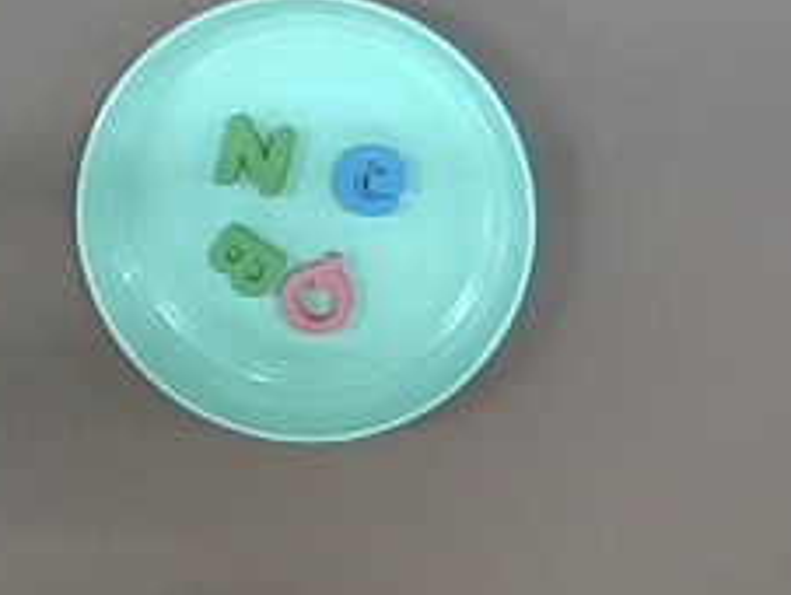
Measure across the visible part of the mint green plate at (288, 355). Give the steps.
Actual span ≈ 19.6 cm
Edges: (78, 218), (533, 218)
Span in the image = 533 − 78 = 455 px
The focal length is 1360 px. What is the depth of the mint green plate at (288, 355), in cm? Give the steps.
Distance from the camera = focal length × actual span ÷ span in the image = 1360 × 19.6 ÷ 455 = 58.6 cm
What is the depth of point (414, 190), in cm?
60.1
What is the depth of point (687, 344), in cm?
61.2
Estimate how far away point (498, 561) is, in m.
0.63
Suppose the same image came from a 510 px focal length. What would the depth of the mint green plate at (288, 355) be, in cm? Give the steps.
Distance from the camera = focal length × actual span ÷ span in the image = 510 × 19.6 ÷ 455 = 22.0 cm
